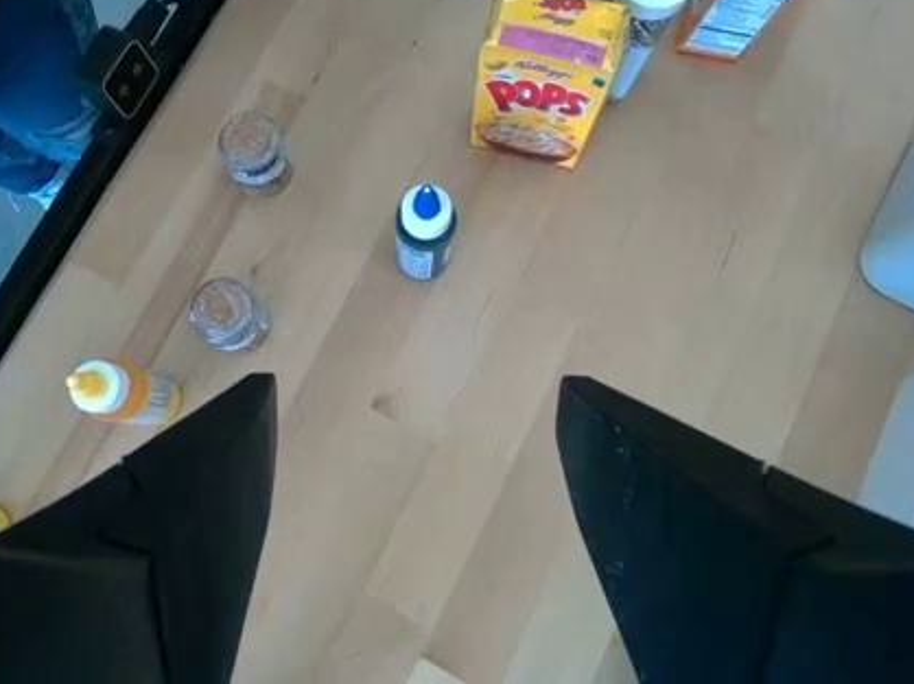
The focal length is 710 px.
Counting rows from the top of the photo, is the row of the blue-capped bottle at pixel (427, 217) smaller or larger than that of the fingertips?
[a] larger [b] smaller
[b] smaller
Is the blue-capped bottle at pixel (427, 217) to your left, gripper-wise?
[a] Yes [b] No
[b] No
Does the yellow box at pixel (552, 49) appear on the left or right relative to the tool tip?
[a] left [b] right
[b] right
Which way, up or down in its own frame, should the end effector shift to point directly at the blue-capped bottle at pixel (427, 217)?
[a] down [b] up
[a] down
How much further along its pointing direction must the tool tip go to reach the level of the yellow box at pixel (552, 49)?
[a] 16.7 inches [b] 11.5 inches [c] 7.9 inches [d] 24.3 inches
[b] 11.5 inches
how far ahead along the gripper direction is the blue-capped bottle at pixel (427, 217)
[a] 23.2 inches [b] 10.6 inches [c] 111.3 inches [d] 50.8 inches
[b] 10.6 inches
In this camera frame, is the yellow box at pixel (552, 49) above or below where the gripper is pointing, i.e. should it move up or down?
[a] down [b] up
[b] up
